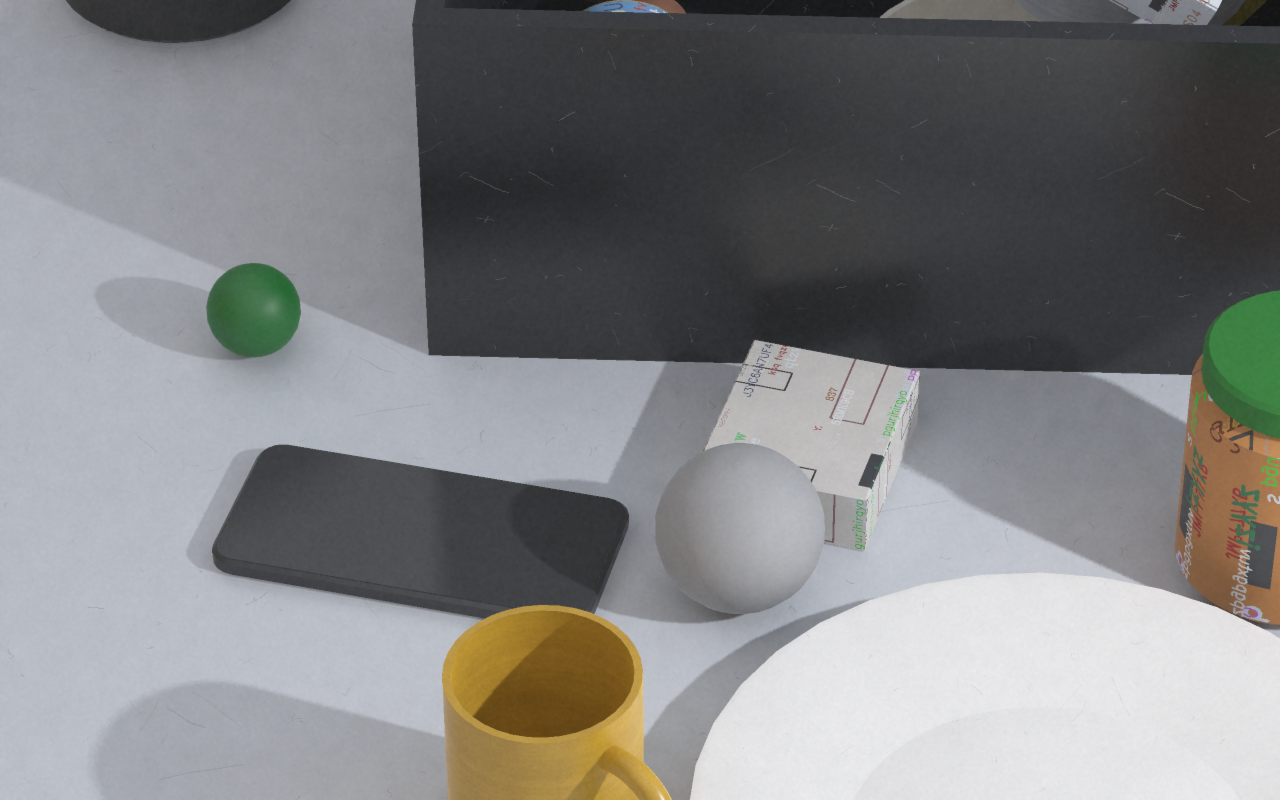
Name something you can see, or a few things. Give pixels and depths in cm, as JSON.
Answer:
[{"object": "phone", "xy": [418, 534], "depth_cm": 168.7}, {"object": "box", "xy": [826, 427], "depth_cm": 170.5}]

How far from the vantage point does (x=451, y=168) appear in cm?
172.3

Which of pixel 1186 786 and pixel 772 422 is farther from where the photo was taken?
pixel 772 422

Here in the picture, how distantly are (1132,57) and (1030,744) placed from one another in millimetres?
280

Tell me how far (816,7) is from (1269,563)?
459mm

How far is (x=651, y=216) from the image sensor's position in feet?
5.688

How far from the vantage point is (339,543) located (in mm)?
1683

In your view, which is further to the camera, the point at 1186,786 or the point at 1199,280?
the point at 1199,280

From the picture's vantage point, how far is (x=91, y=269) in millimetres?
1834

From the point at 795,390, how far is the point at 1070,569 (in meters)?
0.136

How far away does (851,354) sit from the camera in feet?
5.825

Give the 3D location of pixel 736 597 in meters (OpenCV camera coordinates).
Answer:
(0.037, 0.076, 1.630)

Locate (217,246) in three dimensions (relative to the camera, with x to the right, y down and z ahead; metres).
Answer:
(-0.185, -0.067, 1.846)

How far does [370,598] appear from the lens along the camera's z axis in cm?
166.8

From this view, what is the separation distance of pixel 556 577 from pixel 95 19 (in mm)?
448

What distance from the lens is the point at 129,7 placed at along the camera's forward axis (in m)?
1.952

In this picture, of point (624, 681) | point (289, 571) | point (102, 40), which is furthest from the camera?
point (102, 40)

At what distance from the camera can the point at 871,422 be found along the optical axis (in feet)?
5.601
